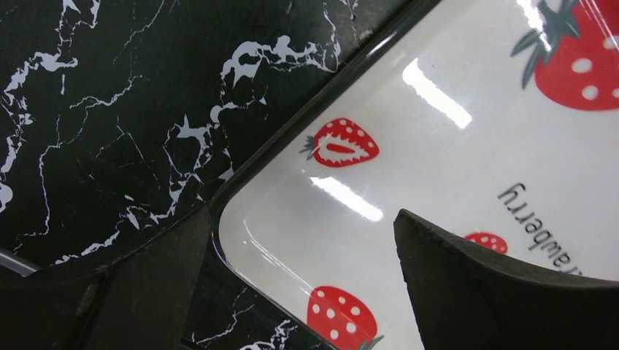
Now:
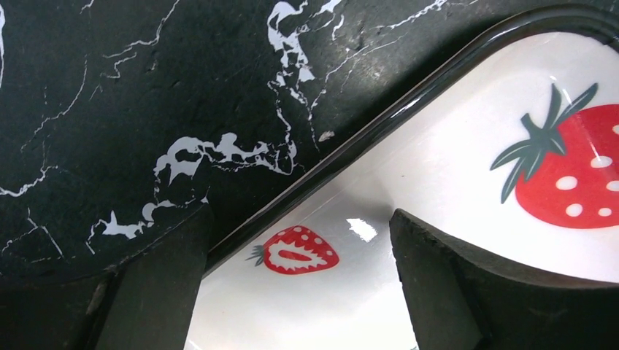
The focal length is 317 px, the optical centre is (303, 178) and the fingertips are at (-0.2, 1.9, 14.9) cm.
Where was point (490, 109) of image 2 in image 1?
out of view
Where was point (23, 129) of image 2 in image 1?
[116, 43]
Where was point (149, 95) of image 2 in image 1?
[217, 5]
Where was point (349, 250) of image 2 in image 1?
[388, 141]
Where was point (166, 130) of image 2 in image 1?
[231, 36]
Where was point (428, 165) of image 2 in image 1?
[455, 55]
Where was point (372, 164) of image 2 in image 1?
[404, 57]
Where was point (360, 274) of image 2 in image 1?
[397, 163]
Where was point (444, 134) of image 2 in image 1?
[469, 23]
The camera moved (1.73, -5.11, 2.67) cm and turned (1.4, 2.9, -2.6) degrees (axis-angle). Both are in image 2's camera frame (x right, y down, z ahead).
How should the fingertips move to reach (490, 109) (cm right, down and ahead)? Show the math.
Match in image 1: out of view, so can't triangulate
Estimated depth ≈ 13.2 cm
Right of the camera = (x - centre x) * depth / focal length = (490 - 303) * 13.2 / 317 = 7.8 cm
Down from the camera = (y - centre y) * depth / focal length = (109 - 178) * 13.2 / 317 = -2.9 cm
Offset = (right, down, depth) - fingertips = (7.8, -2.9, 13.2) - (-0.2, 1.9, 14.9) = (8.0, -4.8, -1.7) cm
If I closed now, would that point be between the fingertips? no
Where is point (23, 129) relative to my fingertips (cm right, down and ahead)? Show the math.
Match in image 1: (116, 43)
Lens distortion: small
With the camera's turn undone = (116, 43) rotated by (-1.4, -2.9, 2.6) degrees = (102, 39)
Shift in y = 39 - 129 = -90 px
Pixels from centre = 39 - 178 = -139 px
Depth = (focal length * move down - pixels from centre * move ahead) / shift = (317 * (-5.11) - (-139) * 2.67) / (-90) = (-1619.87 - (-371.13)) / (-90) = -1248.74 / (-90) = 13.9 cm
Right of the camera ≈ -12.5 cm
Down from the camera ≈ -2.2 cm
Offset = (right, down, depth) - fingertips = (-12.5, -2.2, 13.9) - (-0.2, 1.9, 14.9) = (-12.3, -4.1, -1.0) cm
If I closed now, would that point be between the fingertips? no
